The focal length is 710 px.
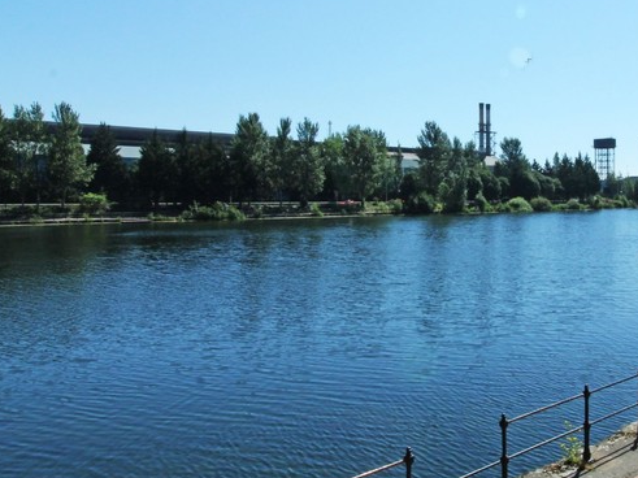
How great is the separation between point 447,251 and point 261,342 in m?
34.5

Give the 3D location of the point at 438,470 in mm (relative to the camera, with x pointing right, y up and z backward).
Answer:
(2266, -4348, -13280)

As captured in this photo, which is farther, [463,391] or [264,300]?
[264,300]

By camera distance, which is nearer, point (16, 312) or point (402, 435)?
point (402, 435)

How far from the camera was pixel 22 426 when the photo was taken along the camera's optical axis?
17957 mm

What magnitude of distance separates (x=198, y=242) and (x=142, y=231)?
17.5 metres

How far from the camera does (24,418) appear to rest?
18547mm

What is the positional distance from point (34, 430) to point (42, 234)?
2561 inches

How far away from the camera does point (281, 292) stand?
122 feet

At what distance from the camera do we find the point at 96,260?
2090 inches

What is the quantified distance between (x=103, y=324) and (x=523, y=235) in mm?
54777

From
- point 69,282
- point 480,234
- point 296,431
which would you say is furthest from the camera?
point 480,234

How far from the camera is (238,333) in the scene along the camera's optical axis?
27572 mm

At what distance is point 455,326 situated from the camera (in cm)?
2724

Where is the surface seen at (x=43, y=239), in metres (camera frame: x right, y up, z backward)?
(-24.82, -0.02, -71.93)

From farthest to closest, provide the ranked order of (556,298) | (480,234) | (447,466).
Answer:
(480,234) > (556,298) > (447,466)

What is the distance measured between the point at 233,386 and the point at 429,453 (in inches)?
298

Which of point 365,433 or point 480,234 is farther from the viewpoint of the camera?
point 480,234

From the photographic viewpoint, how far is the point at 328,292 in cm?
3666

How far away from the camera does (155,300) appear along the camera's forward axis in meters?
35.5

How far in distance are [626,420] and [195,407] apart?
10.3 m

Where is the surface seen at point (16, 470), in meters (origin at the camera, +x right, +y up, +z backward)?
(-5.67, -4.46, -15.14)

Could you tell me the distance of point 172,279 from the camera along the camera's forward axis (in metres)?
42.6
